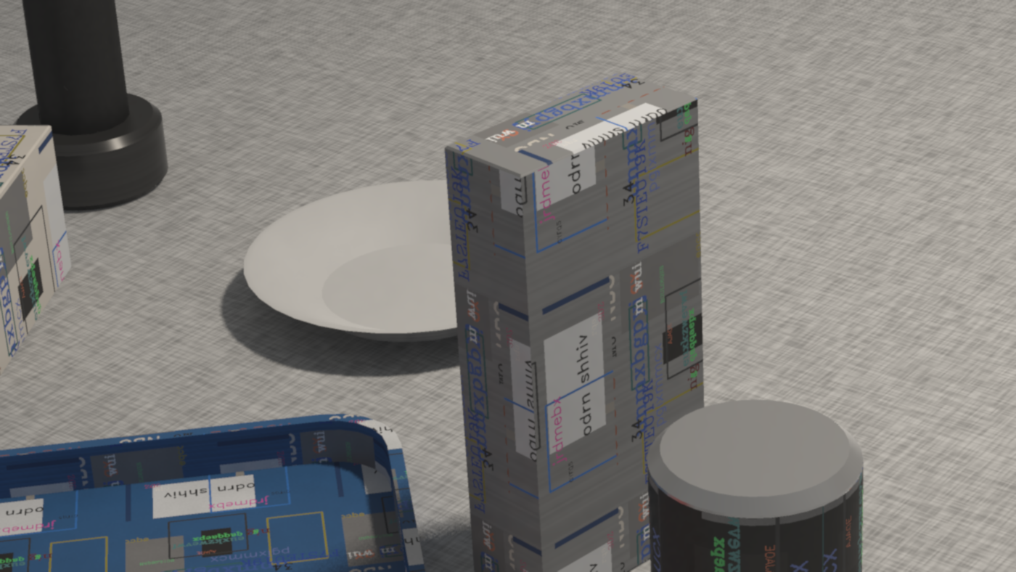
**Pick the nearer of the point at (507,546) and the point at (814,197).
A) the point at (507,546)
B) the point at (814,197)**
A

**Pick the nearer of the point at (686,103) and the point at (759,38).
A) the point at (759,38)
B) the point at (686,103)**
B

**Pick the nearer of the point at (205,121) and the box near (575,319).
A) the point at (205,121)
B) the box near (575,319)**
B

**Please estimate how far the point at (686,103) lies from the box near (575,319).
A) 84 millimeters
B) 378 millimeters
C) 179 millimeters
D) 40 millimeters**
A

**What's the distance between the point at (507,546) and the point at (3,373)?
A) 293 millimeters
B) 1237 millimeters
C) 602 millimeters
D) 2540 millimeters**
A

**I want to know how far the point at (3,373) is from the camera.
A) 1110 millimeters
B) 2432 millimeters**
A

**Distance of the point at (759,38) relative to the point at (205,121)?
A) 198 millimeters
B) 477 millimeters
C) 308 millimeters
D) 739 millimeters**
C

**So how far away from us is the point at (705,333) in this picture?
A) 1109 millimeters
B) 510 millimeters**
A

